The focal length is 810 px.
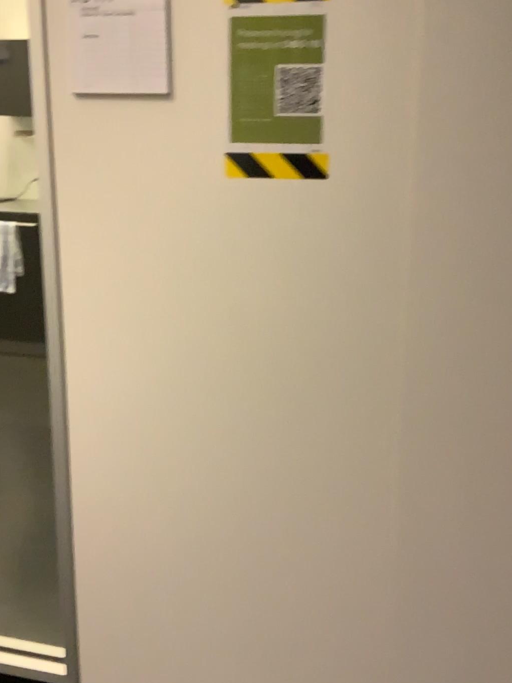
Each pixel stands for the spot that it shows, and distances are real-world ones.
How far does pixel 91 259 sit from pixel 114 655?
97cm

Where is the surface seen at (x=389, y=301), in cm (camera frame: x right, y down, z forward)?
(26, -8, 157)

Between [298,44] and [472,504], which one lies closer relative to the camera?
[298,44]

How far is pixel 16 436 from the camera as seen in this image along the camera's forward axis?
3719mm

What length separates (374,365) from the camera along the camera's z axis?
161cm

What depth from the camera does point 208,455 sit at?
1.77 meters

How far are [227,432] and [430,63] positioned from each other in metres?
0.85

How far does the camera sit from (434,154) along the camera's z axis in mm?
1466

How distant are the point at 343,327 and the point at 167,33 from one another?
0.67 m

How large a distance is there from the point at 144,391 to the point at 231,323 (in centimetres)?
26

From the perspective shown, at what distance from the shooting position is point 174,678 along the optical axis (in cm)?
196

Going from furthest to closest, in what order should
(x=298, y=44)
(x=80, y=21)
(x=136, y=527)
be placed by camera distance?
(x=136, y=527), (x=80, y=21), (x=298, y=44)

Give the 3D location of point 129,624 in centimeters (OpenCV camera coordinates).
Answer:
(-30, 67, 195)

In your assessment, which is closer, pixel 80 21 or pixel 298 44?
pixel 298 44

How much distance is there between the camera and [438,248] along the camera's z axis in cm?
151

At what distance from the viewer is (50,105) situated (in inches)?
65.7

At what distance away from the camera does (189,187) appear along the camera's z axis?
1618 millimetres

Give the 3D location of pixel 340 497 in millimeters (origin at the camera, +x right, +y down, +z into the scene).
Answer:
(177, 326, 1706)

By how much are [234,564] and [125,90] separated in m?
1.05

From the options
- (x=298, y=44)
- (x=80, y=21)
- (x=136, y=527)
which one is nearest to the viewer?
(x=298, y=44)

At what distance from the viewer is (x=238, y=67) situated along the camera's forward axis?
153 cm

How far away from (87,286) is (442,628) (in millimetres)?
1045
